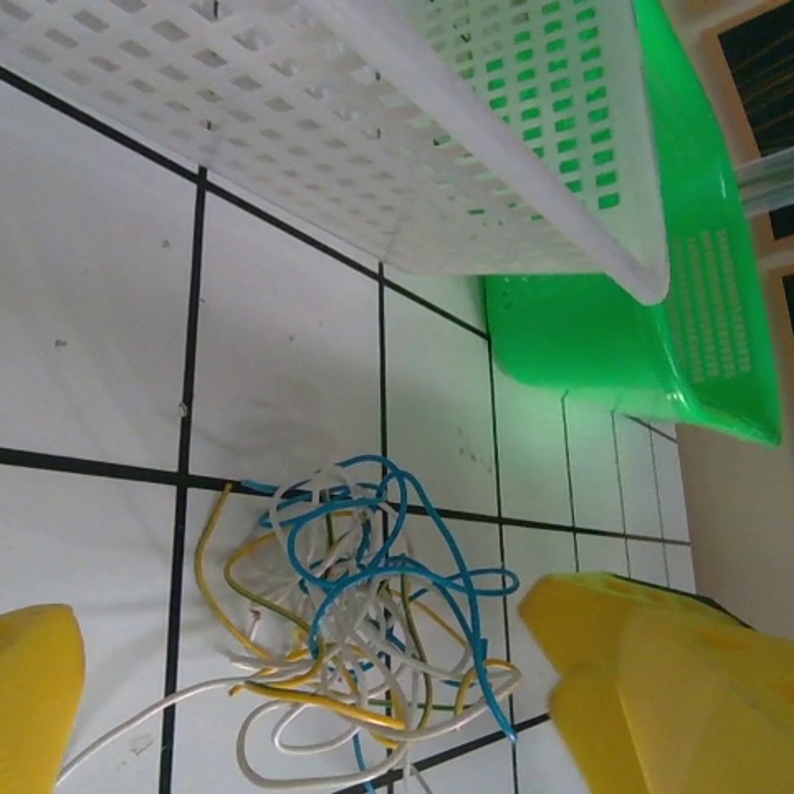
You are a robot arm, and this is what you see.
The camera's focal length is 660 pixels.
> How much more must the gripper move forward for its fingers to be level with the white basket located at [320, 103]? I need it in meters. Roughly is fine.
0.10 meters or so.
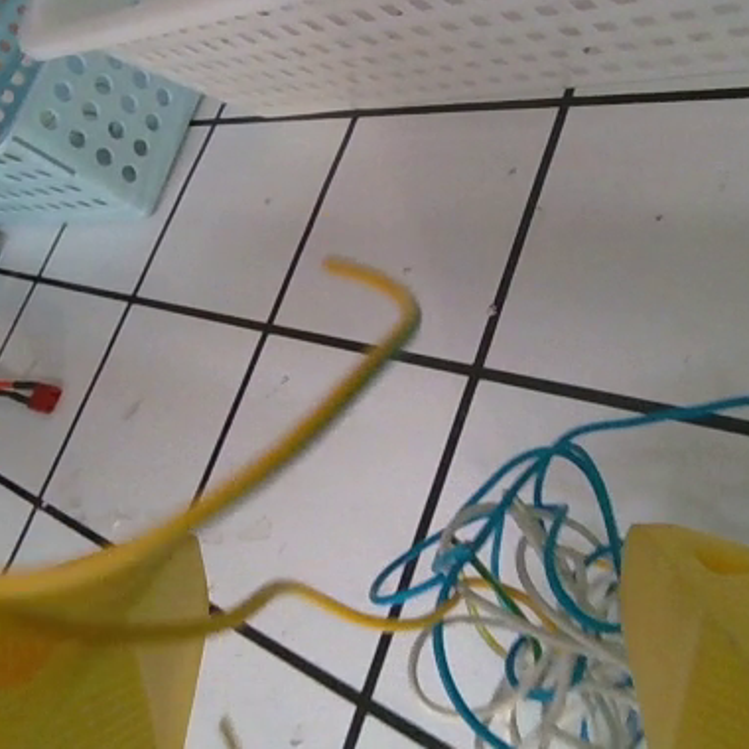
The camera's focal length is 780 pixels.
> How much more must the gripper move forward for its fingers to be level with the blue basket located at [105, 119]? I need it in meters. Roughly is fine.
0.29 meters or so.
